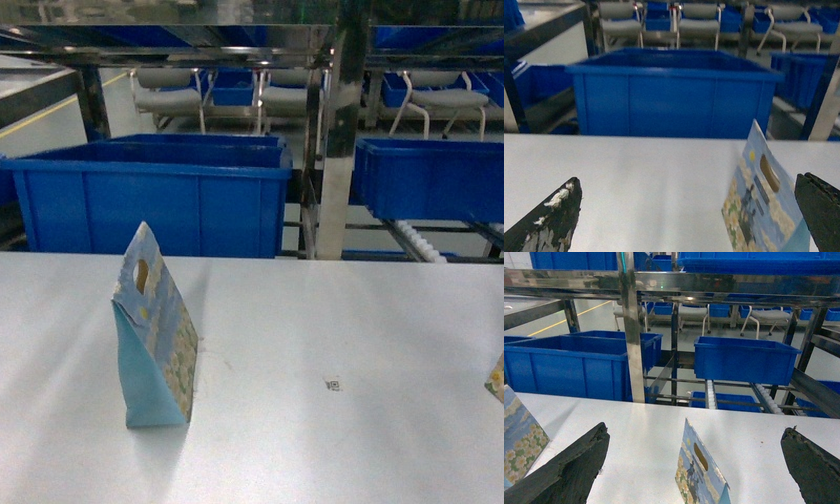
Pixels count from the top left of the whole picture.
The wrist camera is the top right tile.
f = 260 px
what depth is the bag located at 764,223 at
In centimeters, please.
Roughly 25.8 centimeters.
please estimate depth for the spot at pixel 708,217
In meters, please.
Looks like 0.372 meters.
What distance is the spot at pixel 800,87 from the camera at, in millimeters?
I'd estimate 928 millimeters.
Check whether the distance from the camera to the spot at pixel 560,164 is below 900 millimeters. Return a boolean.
True
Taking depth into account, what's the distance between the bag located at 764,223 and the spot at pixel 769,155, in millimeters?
They're about 68 millimeters apart.
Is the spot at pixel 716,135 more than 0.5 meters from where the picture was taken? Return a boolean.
True
